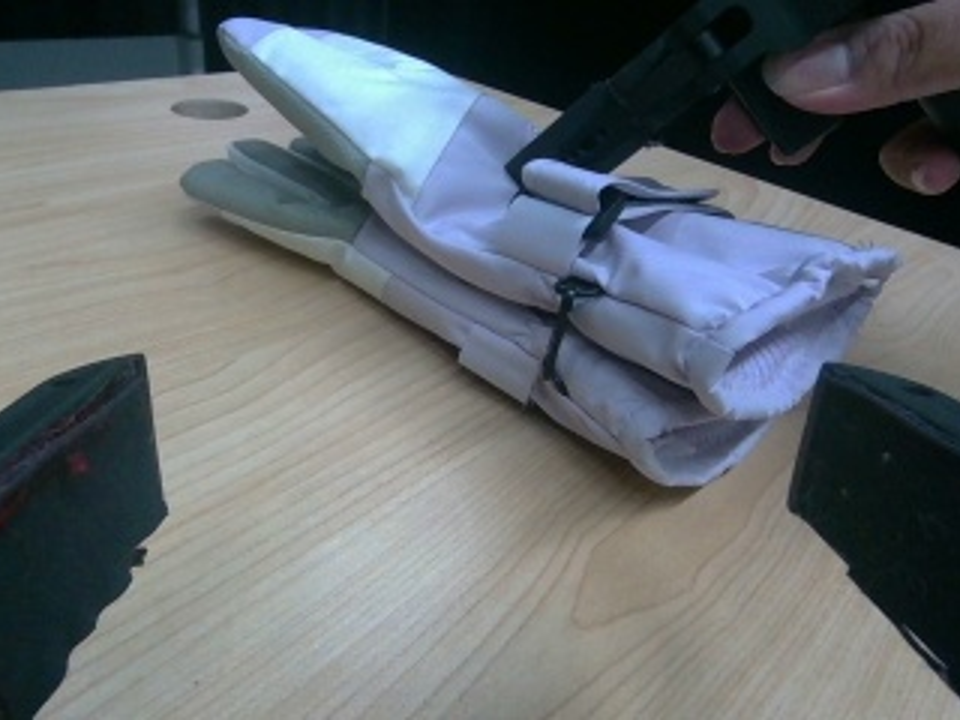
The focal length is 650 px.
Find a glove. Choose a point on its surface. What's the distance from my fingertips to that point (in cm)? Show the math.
Where the fingertips would meet: pixel (469, 403), depth ≈ 11.4 cm
Glove: pixel (724, 301), depth ≈ 15.5 cm
Ahead = object depth - fingertip depth = 15.5 - 11.4 = 4.1 cm
Right of the fingertips ≈ 6.5 cm
Down from the fingertips ≈ -2.2 cm
Straight-line distance = √(ahead² + right² + down²) = √(4.1² + 6.5² + (-2.2)²) = 8.0 cm
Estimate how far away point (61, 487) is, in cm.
6.6
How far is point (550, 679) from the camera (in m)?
0.137
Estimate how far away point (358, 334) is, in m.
0.236
